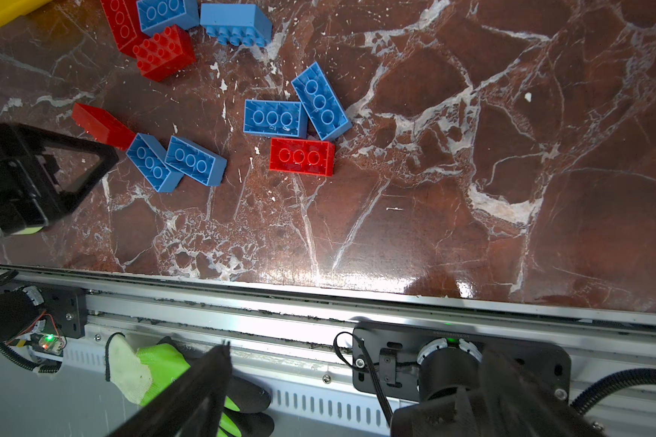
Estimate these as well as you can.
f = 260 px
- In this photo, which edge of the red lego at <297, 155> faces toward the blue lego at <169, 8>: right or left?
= left
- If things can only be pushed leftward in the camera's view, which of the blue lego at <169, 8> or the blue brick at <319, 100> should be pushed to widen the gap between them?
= the blue lego
